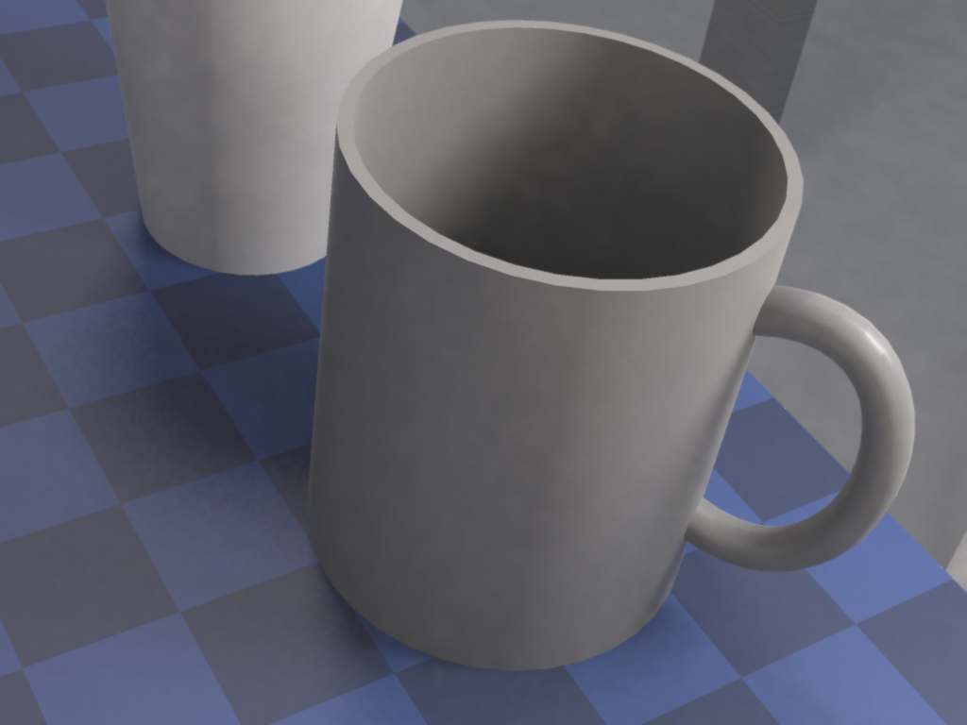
From the lens, the mug located at 545,393 is about 0.269 m away.
The spot at 666,189 appears at a camera distance of 0.331 m.
Of the pair the spot at 406,254 and the spot at 916,210, the one farther out is the spot at 916,210.
From the camera's viewpoint, the closer of the spot at 583,400 and the spot at 735,714 is the spot at 583,400.
